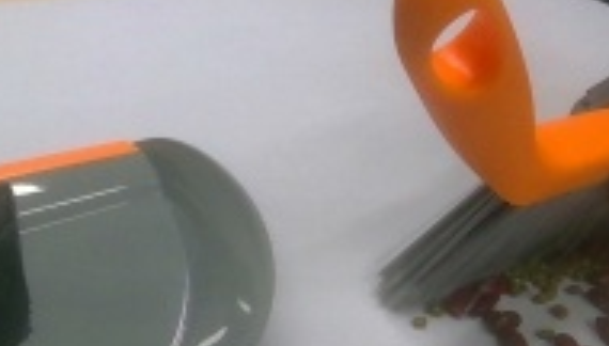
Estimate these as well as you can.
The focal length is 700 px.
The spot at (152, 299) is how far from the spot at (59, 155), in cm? 8.5
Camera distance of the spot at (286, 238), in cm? 26.9
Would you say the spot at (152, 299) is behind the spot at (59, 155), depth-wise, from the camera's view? No.
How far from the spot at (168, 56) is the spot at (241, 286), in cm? 17.8
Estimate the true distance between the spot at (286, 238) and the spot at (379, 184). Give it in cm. 6.5
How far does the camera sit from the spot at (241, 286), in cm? 24.2
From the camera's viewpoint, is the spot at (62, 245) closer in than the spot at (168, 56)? Yes.
